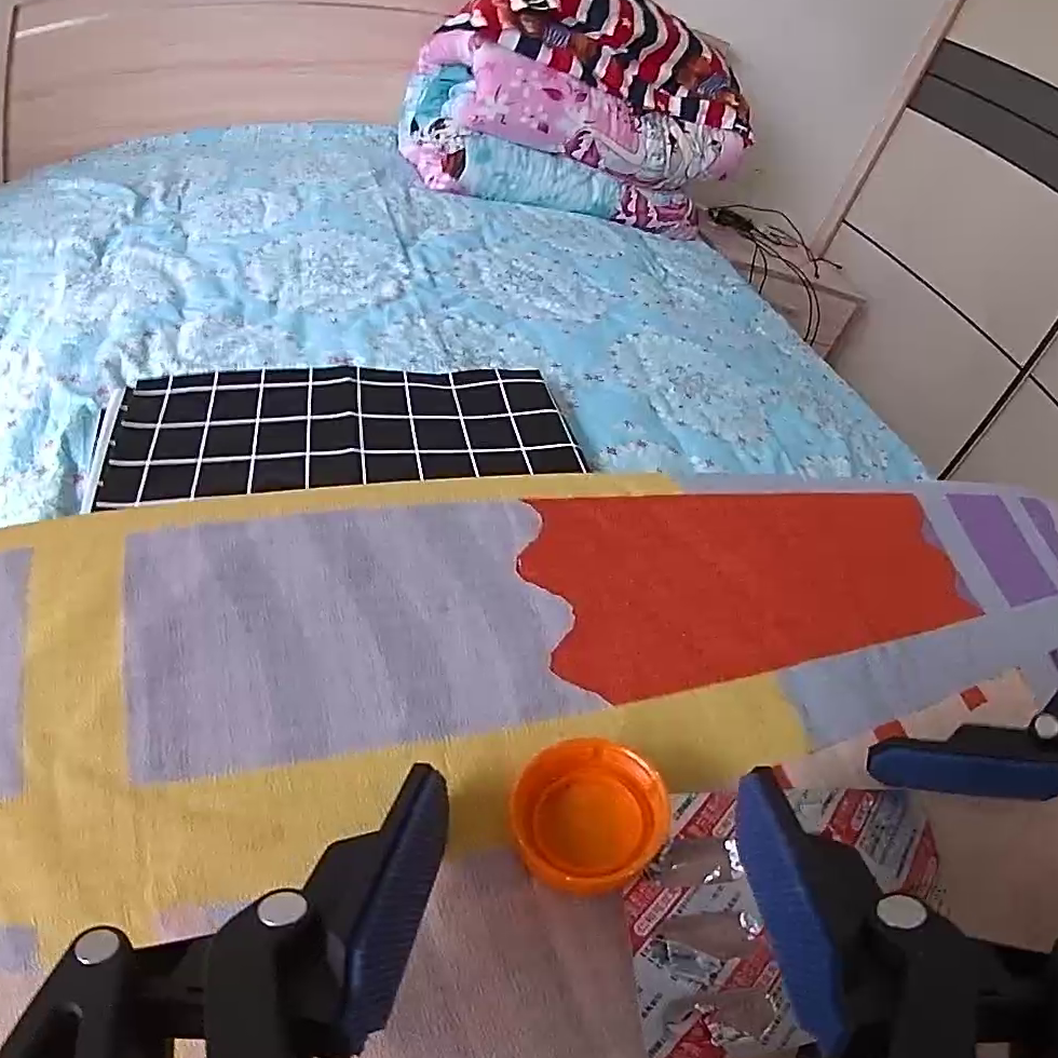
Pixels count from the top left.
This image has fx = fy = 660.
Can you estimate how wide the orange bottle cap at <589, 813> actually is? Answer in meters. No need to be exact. 0.03 meters.
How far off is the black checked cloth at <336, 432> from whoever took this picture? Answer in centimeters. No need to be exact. 54 centimeters.
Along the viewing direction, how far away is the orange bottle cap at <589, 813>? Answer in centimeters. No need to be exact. 13 centimeters.
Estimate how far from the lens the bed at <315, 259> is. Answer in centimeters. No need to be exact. 73 centimeters.
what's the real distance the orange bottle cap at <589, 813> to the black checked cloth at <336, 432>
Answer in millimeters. 508 millimeters.
